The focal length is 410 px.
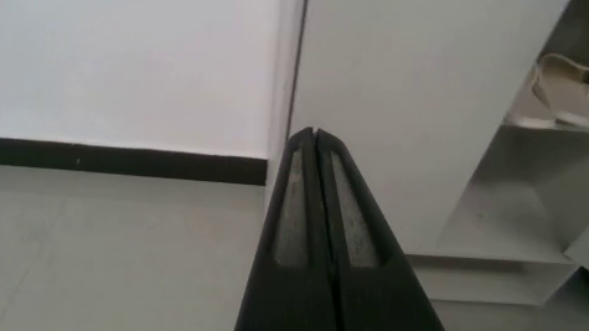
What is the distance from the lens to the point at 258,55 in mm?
602

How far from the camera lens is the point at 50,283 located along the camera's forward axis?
568mm

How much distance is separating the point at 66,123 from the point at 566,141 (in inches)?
31.05

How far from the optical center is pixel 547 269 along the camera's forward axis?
63.8 centimetres

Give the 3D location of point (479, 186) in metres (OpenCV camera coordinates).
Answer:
(0.299, 0.034, 0.661)

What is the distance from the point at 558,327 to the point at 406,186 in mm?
415

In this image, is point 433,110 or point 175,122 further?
point 175,122

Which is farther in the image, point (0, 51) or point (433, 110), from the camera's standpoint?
point (0, 51)

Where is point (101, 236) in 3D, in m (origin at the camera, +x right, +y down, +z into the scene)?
(-0.310, 0.113, 0.631)

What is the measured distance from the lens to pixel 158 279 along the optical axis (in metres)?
0.596

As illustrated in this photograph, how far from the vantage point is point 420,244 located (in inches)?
21.47

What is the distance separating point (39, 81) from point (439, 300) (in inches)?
28.41

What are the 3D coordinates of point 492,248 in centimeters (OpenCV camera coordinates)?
(28.4, 11.9, 58.5)

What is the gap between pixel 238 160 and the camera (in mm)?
711

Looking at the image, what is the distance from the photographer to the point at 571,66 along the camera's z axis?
586mm

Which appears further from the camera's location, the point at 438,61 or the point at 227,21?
the point at 227,21

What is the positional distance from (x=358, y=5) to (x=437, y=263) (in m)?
0.487

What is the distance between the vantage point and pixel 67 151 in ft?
2.227

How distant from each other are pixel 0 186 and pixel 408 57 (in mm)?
692

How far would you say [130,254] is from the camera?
0.617m

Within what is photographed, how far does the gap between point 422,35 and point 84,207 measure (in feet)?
1.928
